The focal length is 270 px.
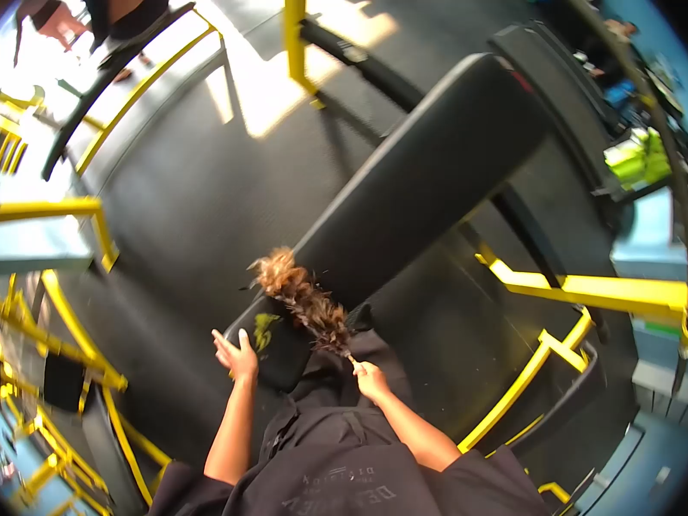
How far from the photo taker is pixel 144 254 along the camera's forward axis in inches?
43.94

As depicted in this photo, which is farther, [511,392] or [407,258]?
[511,392]

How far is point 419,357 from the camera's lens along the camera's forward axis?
1307 mm

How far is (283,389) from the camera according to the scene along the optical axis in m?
0.604

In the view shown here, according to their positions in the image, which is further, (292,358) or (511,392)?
(511,392)

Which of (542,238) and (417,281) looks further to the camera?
(417,281)

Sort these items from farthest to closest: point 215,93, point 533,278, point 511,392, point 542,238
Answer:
1. point 511,392
2. point 215,93
3. point 533,278
4. point 542,238

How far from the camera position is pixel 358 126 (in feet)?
3.274

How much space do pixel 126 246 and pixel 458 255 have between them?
1.818m

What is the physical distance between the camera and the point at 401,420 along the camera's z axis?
1.489 ft

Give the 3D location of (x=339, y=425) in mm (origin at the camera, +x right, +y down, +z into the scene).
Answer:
(-7, 353, 481)

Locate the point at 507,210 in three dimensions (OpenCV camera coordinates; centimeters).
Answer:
(42.1, -12.3, 58.3)

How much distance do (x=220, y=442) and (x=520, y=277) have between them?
1156mm

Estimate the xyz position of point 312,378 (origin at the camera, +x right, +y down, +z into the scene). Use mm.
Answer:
(-101, 396, 803)

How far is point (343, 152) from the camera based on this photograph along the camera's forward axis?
119.0 centimetres

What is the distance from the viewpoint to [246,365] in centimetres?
49.9

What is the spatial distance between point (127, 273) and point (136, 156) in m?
0.647

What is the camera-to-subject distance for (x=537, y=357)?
1.322 meters

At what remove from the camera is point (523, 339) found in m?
1.364

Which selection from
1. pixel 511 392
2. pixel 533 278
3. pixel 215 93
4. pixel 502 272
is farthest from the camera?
pixel 511 392

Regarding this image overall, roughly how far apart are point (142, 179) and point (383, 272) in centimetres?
128.7

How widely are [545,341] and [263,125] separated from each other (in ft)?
7.395

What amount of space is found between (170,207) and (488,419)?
224.4 centimetres
